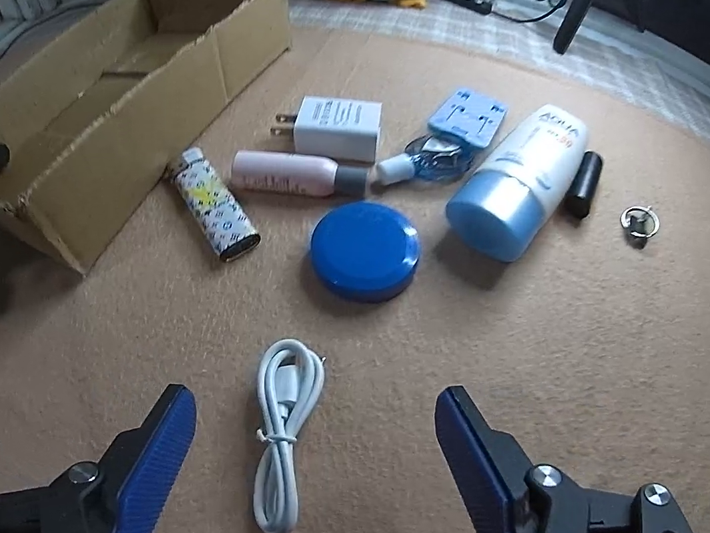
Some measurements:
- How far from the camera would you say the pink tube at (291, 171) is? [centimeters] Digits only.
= 20.5
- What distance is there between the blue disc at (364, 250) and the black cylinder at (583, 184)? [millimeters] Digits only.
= 140
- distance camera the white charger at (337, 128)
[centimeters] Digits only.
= 21.2
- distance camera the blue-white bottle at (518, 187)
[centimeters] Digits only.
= 17.6
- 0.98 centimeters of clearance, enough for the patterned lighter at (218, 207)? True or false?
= false
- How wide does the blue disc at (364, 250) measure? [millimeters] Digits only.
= 50
